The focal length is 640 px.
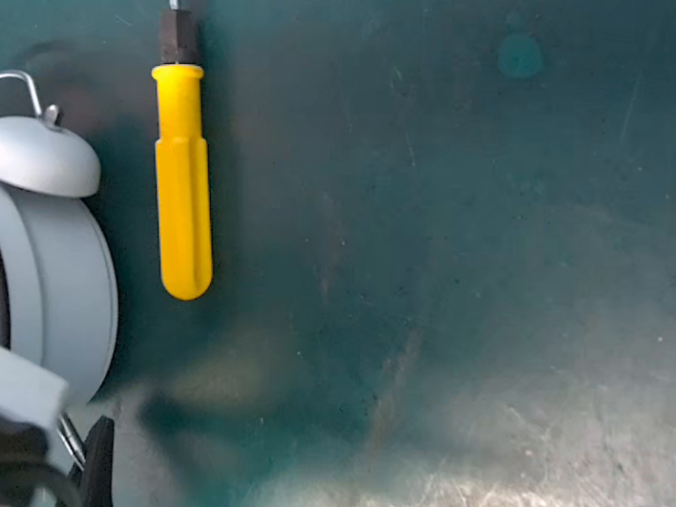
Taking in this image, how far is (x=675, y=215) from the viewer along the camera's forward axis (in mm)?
165

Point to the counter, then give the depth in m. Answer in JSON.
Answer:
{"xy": [602, 153], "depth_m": 0.172}

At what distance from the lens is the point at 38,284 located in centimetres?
23.6

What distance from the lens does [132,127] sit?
0.263 metres

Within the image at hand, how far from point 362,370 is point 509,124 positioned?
88 millimetres

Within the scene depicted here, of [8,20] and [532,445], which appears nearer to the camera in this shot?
[532,445]

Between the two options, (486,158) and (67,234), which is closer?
(486,158)

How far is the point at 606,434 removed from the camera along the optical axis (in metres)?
0.180

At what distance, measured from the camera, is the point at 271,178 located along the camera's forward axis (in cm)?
22.9

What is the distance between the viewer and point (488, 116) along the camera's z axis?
18.7cm

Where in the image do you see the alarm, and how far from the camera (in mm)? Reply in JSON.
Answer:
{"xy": [30, 261], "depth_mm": 234}

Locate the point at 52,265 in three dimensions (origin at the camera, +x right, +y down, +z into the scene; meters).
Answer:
(-0.108, 0.003, 0.242)

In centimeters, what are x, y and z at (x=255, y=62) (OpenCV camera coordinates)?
(-3.0, -6.5, 22.7)

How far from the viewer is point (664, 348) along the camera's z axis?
170 millimetres

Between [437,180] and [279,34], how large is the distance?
0.251ft

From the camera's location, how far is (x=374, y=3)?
20.1 cm

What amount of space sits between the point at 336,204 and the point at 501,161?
58 mm

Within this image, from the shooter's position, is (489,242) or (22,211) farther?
(22,211)

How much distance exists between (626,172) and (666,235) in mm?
18
